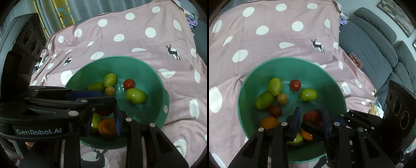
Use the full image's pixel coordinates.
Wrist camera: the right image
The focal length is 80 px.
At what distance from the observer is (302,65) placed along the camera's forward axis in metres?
0.190

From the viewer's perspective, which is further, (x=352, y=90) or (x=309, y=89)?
(x=352, y=90)

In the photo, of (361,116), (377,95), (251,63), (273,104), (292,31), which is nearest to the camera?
(361,116)

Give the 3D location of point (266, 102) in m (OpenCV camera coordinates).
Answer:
(-0.095, 0.029, 0.146)

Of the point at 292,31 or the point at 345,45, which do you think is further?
the point at 345,45

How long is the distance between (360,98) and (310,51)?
0.348 metres

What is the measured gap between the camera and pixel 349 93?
1.123ft

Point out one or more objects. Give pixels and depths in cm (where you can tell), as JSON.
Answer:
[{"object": "small brown fruit", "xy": [282, 98], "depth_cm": 17.0}, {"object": "green bowl", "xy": [247, 90], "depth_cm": 10.8}, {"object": "dark red tomato", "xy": [311, 118], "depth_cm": 10.8}, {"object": "pink polka-dot cloth", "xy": [273, 32], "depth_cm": 30.1}, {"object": "grey sofa", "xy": [377, 51]}, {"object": "small red packet", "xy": [355, 60], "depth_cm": 46.8}]

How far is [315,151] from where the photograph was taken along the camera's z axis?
0.337 feet

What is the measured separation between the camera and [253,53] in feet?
0.691

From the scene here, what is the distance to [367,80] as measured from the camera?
0.475 metres

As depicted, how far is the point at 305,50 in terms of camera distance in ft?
1.103

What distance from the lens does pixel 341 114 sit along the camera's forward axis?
125mm

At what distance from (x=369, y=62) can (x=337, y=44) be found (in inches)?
11.30

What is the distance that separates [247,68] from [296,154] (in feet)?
0.838

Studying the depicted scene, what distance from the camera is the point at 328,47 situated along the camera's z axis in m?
0.448

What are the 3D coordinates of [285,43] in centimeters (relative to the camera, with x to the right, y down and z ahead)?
(-12.0, -19.9, 30.4)

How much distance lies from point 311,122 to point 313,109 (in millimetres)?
105
